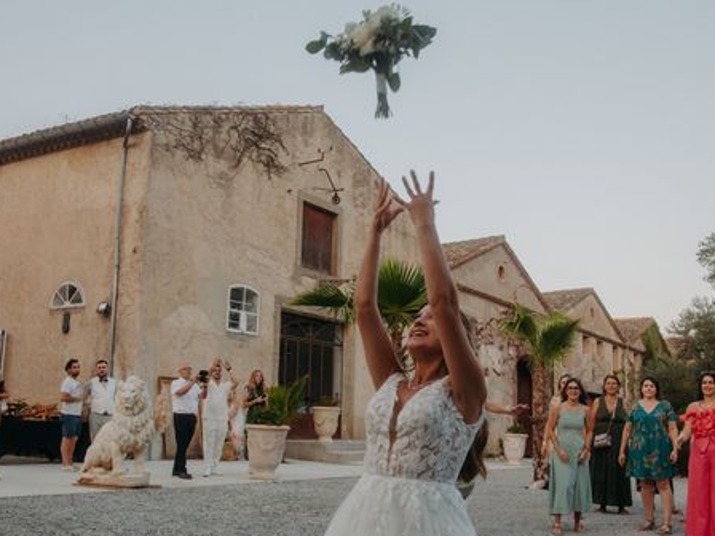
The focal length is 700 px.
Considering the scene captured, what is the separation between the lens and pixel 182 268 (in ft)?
50.0

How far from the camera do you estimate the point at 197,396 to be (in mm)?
11733

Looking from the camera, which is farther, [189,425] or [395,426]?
[189,425]

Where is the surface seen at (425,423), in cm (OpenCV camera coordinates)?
(21, 49, 218)

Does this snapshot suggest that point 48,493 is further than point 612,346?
No

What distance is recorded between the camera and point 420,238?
220cm

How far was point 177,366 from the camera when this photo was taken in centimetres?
1473

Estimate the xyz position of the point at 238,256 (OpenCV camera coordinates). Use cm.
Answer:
(-280, -27, 1659)

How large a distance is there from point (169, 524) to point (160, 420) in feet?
23.2

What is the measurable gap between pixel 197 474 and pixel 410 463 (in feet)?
36.0

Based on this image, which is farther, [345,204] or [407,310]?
[345,204]

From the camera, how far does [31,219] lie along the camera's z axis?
53.0 ft

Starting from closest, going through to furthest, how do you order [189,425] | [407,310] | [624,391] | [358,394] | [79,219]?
[407,310] < [189,425] < [79,219] < [358,394] < [624,391]

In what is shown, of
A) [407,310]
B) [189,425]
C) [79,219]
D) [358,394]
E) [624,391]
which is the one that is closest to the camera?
[407,310]

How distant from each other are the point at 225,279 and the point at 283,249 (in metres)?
2.16

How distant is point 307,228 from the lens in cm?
1892

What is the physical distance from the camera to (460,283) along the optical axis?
2325cm

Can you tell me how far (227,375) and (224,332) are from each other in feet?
6.07

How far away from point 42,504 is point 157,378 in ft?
21.0

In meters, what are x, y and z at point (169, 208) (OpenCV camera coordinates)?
(-4.02, -1.28, 15.15)

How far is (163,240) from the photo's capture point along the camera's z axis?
48.9 feet

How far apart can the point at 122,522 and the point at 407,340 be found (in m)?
5.88

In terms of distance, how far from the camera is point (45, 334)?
49.7 ft
